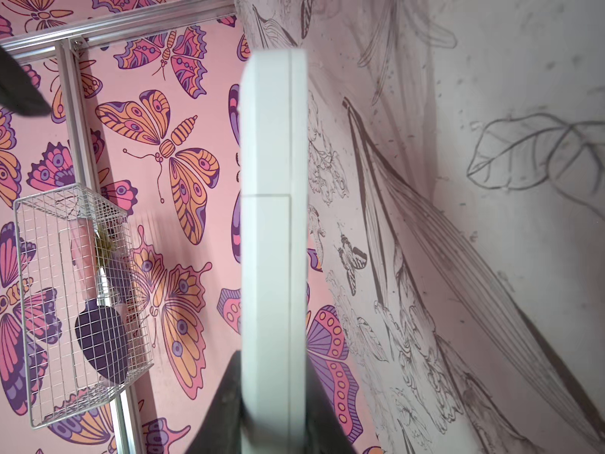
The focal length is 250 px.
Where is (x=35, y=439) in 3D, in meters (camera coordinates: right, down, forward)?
(-0.464, 0.347, 0.392)

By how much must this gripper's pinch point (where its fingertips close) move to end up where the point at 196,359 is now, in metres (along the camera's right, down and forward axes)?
(-0.185, 0.181, 0.361)

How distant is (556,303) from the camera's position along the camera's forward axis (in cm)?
11.9

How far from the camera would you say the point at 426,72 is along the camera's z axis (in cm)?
14.2

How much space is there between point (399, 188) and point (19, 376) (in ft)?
2.221

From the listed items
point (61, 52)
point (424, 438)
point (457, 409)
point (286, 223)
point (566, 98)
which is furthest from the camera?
point (61, 52)

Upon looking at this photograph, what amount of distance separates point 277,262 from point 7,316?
2.202ft

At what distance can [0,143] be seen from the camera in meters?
0.466

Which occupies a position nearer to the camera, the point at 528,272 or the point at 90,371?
the point at 528,272

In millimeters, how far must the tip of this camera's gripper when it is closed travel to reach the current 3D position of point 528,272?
118

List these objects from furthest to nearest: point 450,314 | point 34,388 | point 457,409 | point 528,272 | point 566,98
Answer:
point 34,388 > point 457,409 > point 450,314 > point 528,272 > point 566,98

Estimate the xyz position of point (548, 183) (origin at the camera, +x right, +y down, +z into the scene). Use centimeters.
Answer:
(9.0, -1.5, 10.8)

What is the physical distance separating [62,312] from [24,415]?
0.552 feet

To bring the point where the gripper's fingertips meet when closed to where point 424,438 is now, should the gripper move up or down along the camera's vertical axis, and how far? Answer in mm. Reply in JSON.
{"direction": "down", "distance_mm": 144}

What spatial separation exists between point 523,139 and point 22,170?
0.769 m

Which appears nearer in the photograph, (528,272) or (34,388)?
(528,272)

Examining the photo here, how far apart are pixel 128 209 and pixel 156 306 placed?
19.6 centimetres

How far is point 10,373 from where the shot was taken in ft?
1.314

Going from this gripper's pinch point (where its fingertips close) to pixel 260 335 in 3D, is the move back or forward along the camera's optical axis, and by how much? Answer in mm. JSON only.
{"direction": "back", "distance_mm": 32}

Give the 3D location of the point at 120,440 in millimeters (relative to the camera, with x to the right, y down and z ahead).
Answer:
(-292, 322, 381)

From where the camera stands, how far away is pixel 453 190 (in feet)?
0.488

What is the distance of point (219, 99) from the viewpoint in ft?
1.827

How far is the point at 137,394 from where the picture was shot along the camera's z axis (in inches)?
16.91

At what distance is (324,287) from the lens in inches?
20.05

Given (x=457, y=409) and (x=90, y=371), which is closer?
(x=457, y=409)

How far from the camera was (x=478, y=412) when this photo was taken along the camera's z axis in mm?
184

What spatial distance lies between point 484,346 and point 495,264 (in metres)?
0.053
